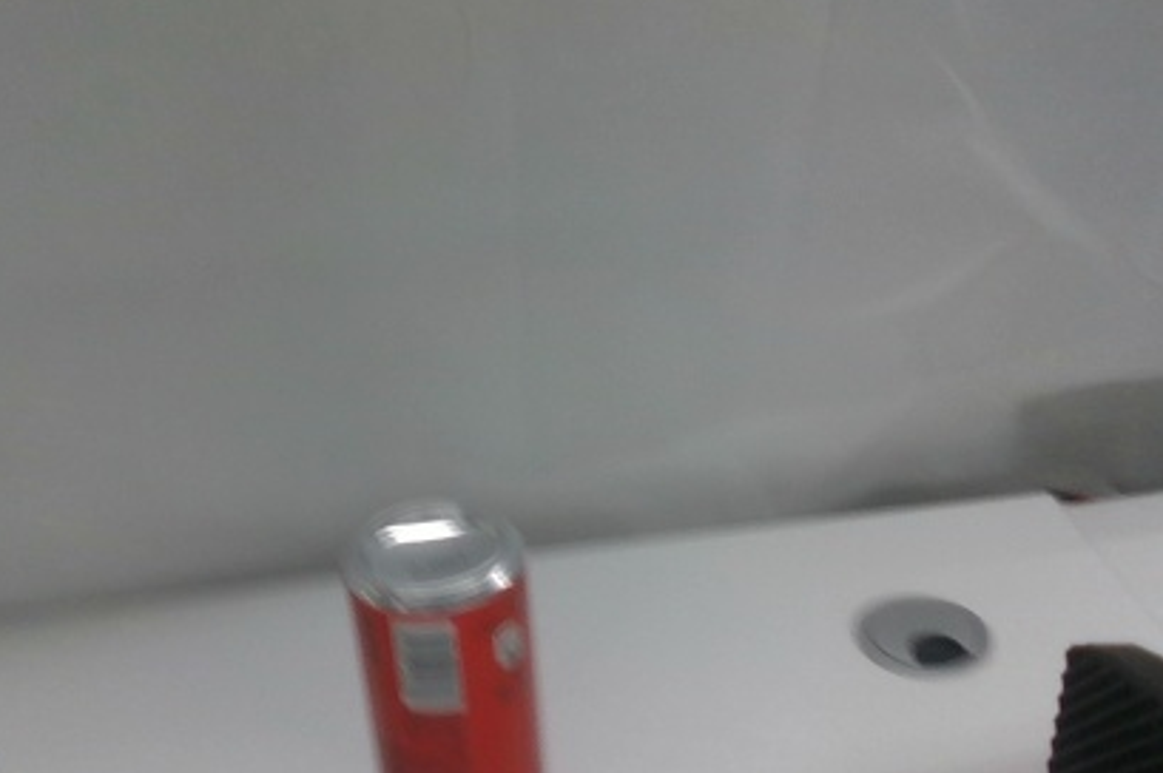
[request] Distance between the round grey grommet located at (922, 638) and the can located at (436, 569) please
[inches] Roughly is fine.
[reply] 11 inches
[request] Planning a pinch grasp on the round grey grommet located at (922, 638): how wide is it (inches)? Roughly is fine.
[reply] 2 inches
[request] How far into the scene is the round grey grommet located at (922, 638), counting from the camera (inches)? Roughly is fine.
[reply] 21 inches
